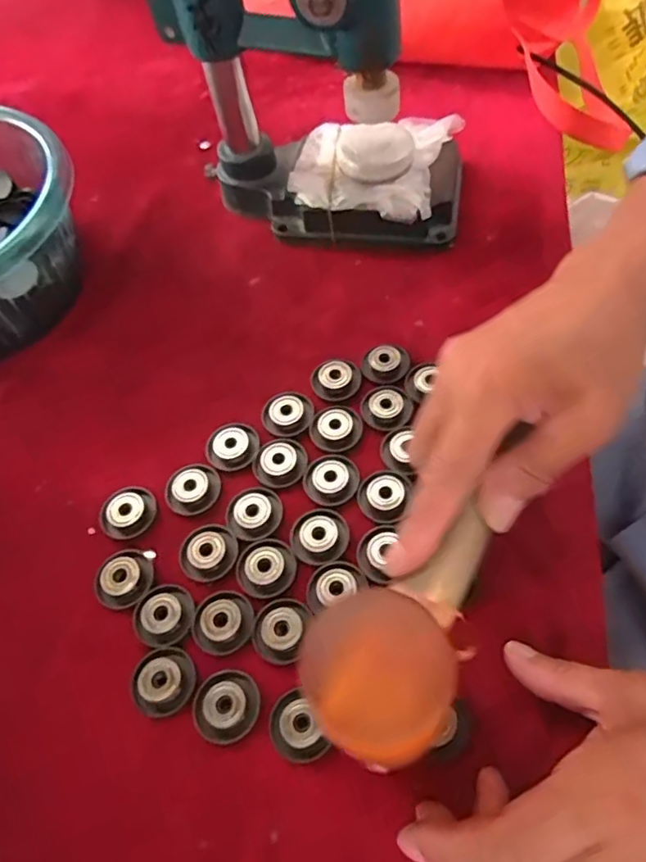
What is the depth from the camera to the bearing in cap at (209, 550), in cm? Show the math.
Edges: (179, 554), (238, 554)
Actual size across the line of sight ≈ 3.4 cm
Apparent size = 238 − 179 = 59 px
Focal length ≈ 590 px
Distance from the camera = focal length × actual size / apparent size = 590 × 3.4 / 59 = 34.0 cm
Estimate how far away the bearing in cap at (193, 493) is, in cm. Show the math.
Edges: (165, 490), (221, 490)
Actual size across the line of sight ≈ 3.4 cm
Apparent size = 221 − 165 = 56 px
Distance from the camera = focal length × actual size / apparent size = 590 × 3.4 / 56 = 35.8 cm
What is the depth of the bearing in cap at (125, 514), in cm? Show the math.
Edges: (100, 513), (157, 513)
Actual size across the line of sight ≈ 3.5 cm
Apparent size = 157 − 100 = 57 px
Distance from the camera = focal length × actual size / apparent size = 590 × 3.5 / 57 = 36.2 cm
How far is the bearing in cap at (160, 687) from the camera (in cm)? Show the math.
Edges: (163, 648), (163, 718)
Actual size across the line of sight ≈ 3.6 cm
Apparent size = 718 − 648 = 70 px
Distance from the camera = focal length × actual size / apparent size = 590 × 3.6 / 70 = 30.3 cm
